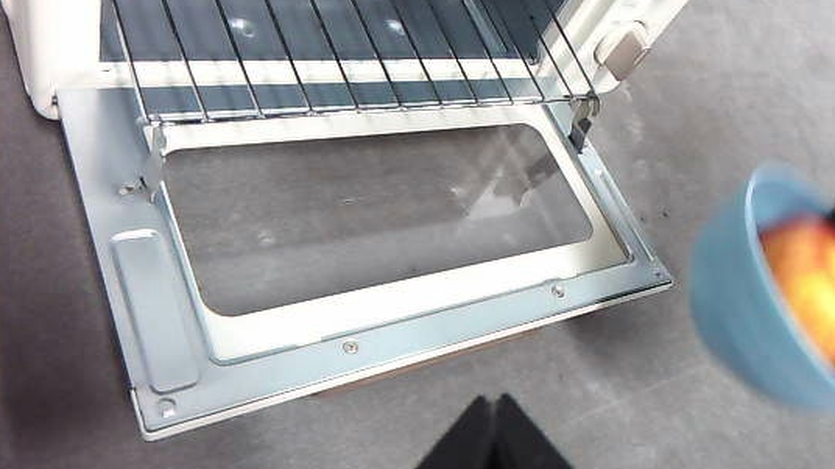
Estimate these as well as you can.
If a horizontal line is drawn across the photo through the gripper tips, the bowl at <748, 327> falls above it.
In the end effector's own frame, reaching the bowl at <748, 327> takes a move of 111 mm to the right, 74 mm down and 176 mm forward.
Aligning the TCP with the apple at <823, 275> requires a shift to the right.
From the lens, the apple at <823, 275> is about 336 mm away.
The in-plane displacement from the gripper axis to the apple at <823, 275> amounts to 154 mm to the right and 60 mm down.
